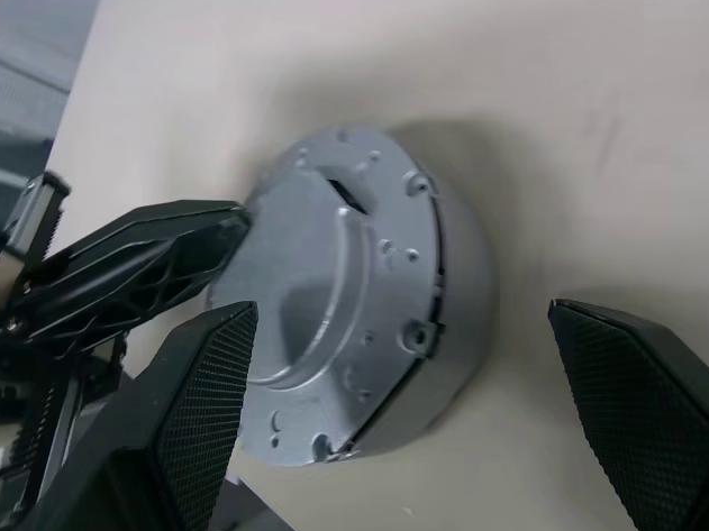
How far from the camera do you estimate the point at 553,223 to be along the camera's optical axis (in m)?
0.116

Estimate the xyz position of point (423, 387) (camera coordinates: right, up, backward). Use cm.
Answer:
(1.6, -2.9, -10.4)

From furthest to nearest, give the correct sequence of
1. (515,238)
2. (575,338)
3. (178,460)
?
(515,238), (575,338), (178,460)

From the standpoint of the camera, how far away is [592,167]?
4.46 inches

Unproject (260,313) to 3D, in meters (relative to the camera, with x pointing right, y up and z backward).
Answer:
(-0.026, -0.014, -0.125)

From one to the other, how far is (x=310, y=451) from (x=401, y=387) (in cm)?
3.0

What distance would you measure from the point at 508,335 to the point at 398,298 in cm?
3.7

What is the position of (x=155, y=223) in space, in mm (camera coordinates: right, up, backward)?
(-60, 12, -134)

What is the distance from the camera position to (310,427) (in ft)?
0.355

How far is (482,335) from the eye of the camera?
0.379 feet

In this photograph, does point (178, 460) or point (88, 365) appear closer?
point (178, 460)

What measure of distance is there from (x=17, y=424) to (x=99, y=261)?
0.198 ft

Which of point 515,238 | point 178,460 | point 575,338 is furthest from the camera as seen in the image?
point 515,238

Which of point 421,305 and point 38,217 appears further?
point 38,217

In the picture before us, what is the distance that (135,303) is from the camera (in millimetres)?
137

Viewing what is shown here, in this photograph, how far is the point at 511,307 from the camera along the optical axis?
11.8 centimetres

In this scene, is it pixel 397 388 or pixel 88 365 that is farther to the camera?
pixel 88 365

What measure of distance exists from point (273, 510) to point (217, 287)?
0.092 m

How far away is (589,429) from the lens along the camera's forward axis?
0.083 meters

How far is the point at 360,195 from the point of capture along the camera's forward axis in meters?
0.118

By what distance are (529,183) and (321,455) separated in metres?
0.090

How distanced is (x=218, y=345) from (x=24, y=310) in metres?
0.094

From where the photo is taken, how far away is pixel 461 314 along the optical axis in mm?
105
